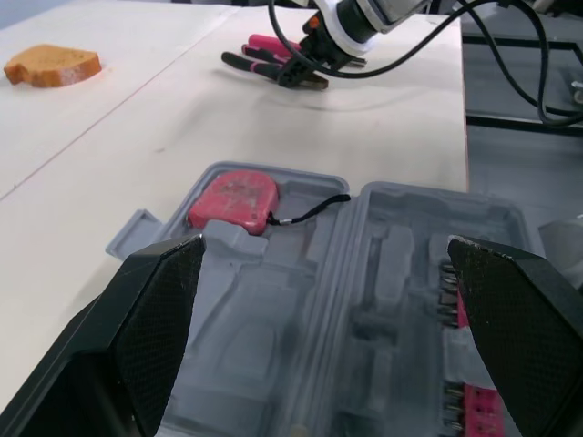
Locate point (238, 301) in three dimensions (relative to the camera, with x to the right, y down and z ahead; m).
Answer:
(-0.033, 0.053, 0.223)

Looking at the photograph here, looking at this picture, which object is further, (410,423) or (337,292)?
(337,292)

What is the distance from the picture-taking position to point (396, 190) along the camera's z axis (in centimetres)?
27.1

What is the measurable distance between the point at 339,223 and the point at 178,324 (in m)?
0.183

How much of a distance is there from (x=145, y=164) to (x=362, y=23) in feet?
0.822

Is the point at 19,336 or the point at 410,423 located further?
the point at 19,336

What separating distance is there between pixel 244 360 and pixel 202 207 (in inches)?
4.75

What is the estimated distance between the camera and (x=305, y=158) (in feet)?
1.109

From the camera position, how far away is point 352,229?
24.7 centimetres

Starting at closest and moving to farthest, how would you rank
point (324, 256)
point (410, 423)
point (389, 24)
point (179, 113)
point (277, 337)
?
1. point (410, 423)
2. point (277, 337)
3. point (324, 256)
4. point (389, 24)
5. point (179, 113)

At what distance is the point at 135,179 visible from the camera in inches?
12.94

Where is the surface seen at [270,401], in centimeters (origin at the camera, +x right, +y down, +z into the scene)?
(-1.1, 9.4, 18.1)

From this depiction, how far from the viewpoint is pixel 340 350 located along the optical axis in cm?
19.4

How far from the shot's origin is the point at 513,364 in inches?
2.83

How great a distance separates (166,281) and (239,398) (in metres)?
0.136

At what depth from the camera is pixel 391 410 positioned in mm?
177

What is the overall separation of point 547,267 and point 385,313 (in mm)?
147

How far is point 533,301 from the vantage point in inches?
2.64

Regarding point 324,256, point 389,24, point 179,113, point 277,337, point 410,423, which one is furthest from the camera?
point 179,113

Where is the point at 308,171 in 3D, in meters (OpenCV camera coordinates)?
(0.013, -0.036, 0.293)

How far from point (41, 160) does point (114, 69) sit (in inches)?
8.49

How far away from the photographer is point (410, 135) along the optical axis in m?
0.361

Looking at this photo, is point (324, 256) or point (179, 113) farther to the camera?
point (179, 113)
